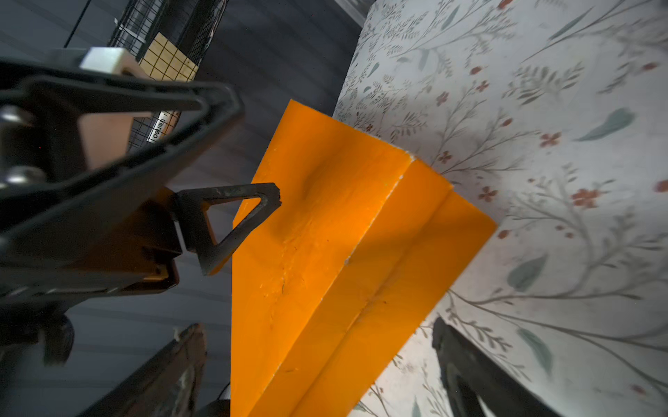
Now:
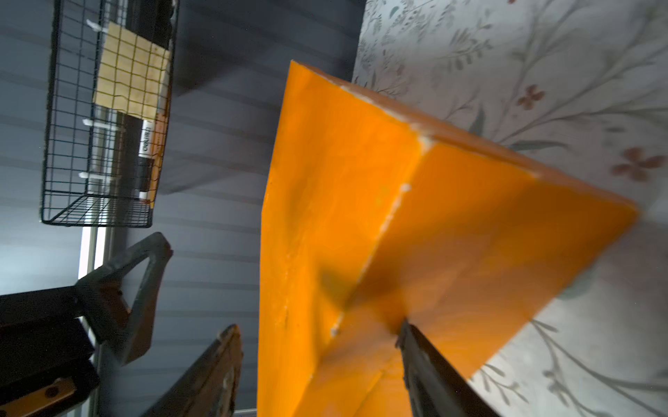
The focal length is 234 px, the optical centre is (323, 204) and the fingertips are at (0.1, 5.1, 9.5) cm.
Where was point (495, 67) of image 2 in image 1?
[428, 138]
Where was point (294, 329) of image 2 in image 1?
[297, 285]
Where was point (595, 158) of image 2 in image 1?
[472, 191]
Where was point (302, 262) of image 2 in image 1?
[304, 239]
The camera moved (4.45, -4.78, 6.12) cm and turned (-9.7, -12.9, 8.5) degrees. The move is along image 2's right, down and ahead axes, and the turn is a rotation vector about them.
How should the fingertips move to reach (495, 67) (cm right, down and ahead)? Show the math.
Match in image 1: (428, 138)
Lens distortion: small, but non-square pixels can throw off triangulation
Estimated depth ≈ 16.6 cm
Right of the camera ≈ 12.3 cm
Down from the camera ≈ -9.1 cm
From the fingertips = (right, down, depth) - fingertips = (12.3, -9.1, 16.6) - (0.1, 5.1, 9.5) = (12.2, -14.2, 7.1) cm
Between the fingers? no
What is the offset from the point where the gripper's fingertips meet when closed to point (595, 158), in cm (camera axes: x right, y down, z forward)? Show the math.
Match in image 1: (472, 191)
Lens distortion: small
Corrected for the turn = (472, 191) rotated by (9.7, 12.9, -8.5) degrees = (560, 111)
Disparity in y = 111 - 158 = -47 px
Pixels from centre = 111 - 204 = -93 px
Depth = (focal length × move down - pixels from centre × move ahead) / disparity = (234 × (-4.78) - (-93) × 6.12) / (-47) = (-1118.52 - (-569.16)) / (-47) = -549.36 / (-47) = 11.7 cm
Right of the camera ≈ 13.7 cm
Down from the camera ≈ -2.1 cm
From the fingertips = (right, down, depth) - fingertips = (13.7, -2.1, 11.7) - (0.1, 5.1, 9.5) = (13.6, -7.2, 2.2) cm
Between the fingers? no
